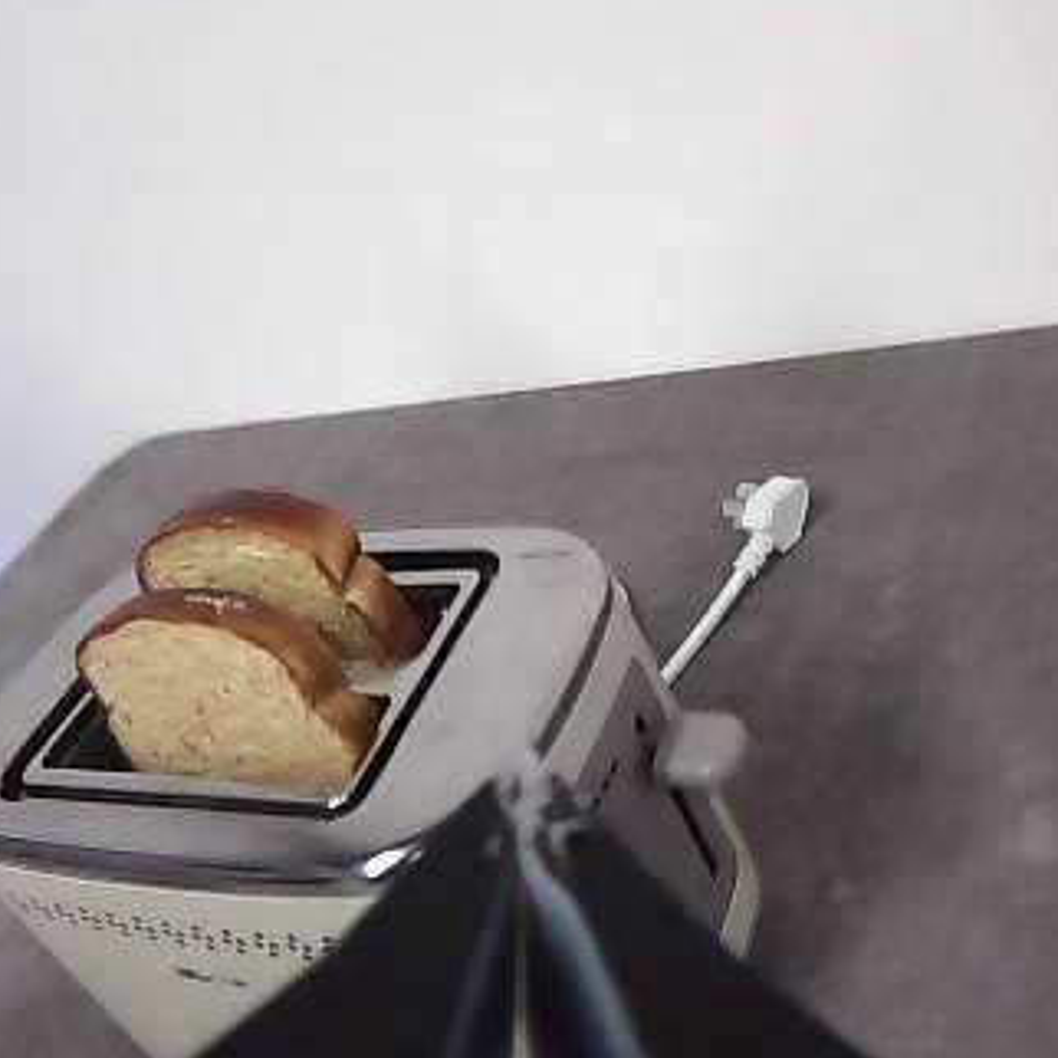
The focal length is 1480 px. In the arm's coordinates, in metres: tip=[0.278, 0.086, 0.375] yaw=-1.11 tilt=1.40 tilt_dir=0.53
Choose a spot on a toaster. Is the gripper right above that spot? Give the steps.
Toaster: at (182, 895)
Spot straight below the gripper: below the image
Gap right in the image ≈ -0.184 m
Gap up in the image ≈ 0.233 m
Image right, in the arm's axes = (cos(yaw), sin(yaw)) = (cos(-1.11), sin(-1.11)) = (0.445, -0.896)
Image up, in the arm's axes = (-sin(yaw), cos(yaw)) = (0.896, 0.445)
Move = gap right · image right + gap up · image up = -0.184 · (0.445, -0.896) + 0.233 · (0.896, 0.445) = (0.127, 0.269) m
New position = tip + move = (0.278, 0.086) + (0.127, 0.269) = (0.405, 0.355) m
Distance to move = √(0.127² + 0.269²) = 0.297 m
Lined up (within 0.02 m)? 0.297 ≥ 0.02, so no
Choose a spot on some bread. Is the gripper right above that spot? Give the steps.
Bread: at (218, 685)
Spot straight below the gripper: below the image
Gap right in the image ≈ -0.161 m
Gap up in the image ≈ 0.280 m
Image right, in the arm's axes = (cos(yaw), sin(yaw)) = (cos(-1.11), sin(-1.11)) = (0.445, -0.896)
Image up, in the arm's axes = (-sin(yaw), cos(yaw)) = (0.896, 0.445)
Move = gap right · image right + gap up · image up = -0.161 · (0.445, -0.896) + 0.280 · (0.896, 0.445) = (0.179, 0.269) m
New position = tip + move = (0.278, 0.086) + (0.179, 0.269) = (0.457, 0.355) m
Distance to move = √(0.179² + 0.269²) = 0.323 m
Lined up (within 0.02 m)? 0.323 ≥ 0.02, so no
